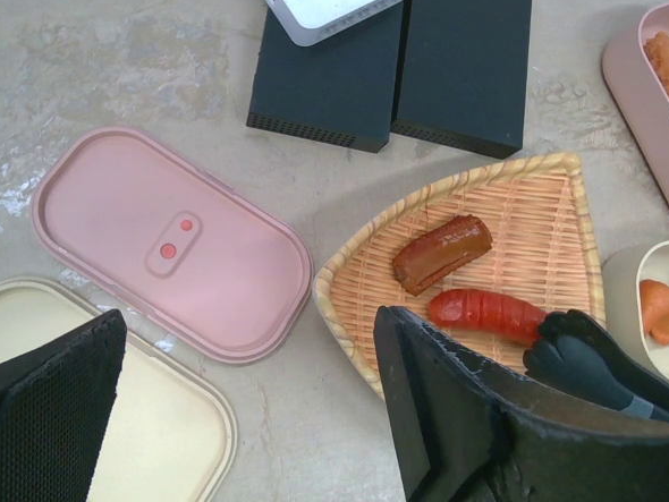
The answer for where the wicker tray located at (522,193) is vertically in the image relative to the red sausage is up.
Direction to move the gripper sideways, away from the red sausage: left.
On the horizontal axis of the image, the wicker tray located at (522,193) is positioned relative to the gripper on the right.
